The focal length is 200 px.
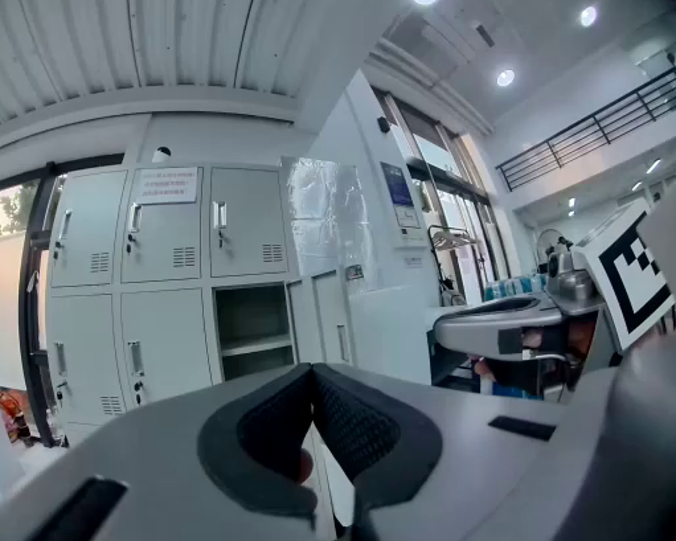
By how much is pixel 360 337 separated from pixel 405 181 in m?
1.86

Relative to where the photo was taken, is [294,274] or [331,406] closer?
[331,406]

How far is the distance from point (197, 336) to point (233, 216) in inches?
15.96

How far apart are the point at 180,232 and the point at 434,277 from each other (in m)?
2.07

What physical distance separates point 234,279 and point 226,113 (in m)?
1.41

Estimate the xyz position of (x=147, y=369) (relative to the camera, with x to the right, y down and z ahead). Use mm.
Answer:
(-526, 290, 378)

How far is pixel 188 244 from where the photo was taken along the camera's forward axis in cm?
51.0

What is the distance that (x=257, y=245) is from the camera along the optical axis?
628mm

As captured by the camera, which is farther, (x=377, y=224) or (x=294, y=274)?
(x=377, y=224)

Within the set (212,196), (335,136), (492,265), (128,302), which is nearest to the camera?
(128,302)

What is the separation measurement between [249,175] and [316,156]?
0.98 metres

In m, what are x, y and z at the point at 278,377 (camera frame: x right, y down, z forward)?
(-0.028, 0.053, 0.088)

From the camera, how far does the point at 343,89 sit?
1.17 m

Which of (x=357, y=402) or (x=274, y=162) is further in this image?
(x=274, y=162)

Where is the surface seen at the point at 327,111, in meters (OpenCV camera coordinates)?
(-0.047, -1.269, 1.348)

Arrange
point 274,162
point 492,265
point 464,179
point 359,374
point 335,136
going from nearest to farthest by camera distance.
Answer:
1. point 359,374
2. point 274,162
3. point 335,136
4. point 492,265
5. point 464,179

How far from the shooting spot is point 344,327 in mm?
490

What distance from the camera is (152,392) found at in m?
0.37

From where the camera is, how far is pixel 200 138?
973mm

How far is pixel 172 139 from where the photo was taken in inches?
34.20

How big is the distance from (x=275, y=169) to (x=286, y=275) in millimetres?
433

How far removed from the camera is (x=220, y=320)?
840 millimetres

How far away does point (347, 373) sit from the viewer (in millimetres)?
97
